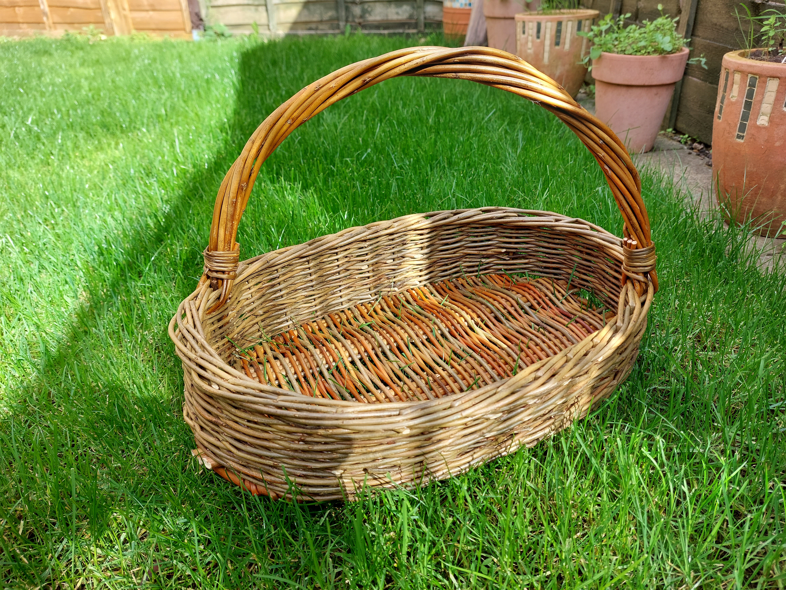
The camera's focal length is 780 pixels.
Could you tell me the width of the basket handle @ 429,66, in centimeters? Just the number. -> 39.2
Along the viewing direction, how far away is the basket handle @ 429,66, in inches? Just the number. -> 31.6
